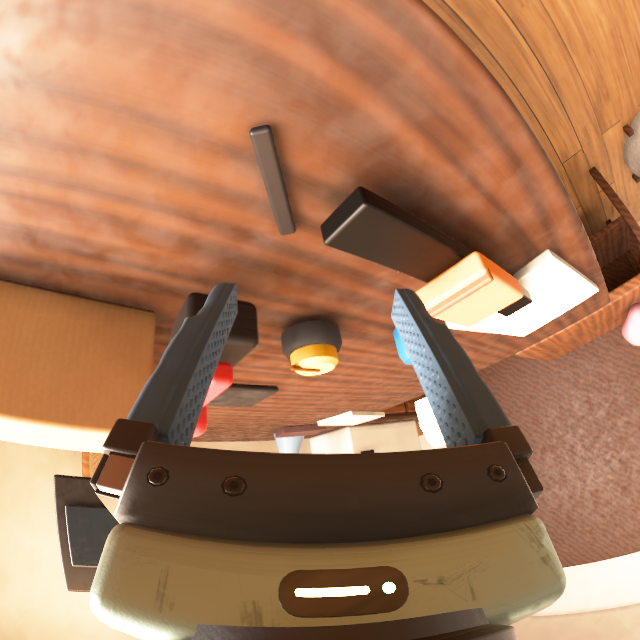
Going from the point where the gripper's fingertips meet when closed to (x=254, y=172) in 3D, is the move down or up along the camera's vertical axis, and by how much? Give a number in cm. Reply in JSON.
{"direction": "up", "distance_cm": 11.9}

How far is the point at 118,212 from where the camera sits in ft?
0.872

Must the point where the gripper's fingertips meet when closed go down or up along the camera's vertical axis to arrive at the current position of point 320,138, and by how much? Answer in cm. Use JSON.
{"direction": "up", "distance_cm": 13.9}

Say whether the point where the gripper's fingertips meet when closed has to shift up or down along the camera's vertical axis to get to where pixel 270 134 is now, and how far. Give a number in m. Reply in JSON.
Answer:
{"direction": "up", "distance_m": 0.132}

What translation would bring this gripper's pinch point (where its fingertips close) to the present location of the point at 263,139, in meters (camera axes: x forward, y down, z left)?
(0.058, -0.129, 0.041)

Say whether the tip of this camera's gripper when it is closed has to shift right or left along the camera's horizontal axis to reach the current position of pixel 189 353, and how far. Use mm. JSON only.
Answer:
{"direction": "left", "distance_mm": 42}

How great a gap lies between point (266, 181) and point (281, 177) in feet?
0.044

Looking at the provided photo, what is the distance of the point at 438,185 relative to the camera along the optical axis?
1.008 ft

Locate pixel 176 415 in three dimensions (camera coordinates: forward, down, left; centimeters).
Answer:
(8.2, 2.6, 3.9)

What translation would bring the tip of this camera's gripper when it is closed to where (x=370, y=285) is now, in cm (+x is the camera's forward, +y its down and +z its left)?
(30.1, -3.9, -7.5)

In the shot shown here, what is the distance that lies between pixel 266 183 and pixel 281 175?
0.015m

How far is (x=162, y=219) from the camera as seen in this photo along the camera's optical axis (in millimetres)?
289

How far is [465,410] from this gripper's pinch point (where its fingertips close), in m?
0.099

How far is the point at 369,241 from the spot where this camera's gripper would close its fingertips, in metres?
0.147

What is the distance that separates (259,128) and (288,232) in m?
0.124

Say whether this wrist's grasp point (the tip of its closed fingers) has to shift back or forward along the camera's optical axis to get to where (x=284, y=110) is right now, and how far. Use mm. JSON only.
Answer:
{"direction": "forward", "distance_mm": 47}

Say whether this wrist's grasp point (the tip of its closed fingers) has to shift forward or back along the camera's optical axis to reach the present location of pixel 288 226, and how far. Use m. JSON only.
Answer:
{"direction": "forward", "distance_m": 0.153}

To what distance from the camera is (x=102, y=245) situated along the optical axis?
0.976 feet

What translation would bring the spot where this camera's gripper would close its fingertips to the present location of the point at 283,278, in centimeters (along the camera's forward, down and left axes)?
(25.2, -4.3, 4.5)

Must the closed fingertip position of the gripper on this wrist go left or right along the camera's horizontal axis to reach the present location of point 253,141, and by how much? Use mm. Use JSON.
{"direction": "left", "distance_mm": 49}
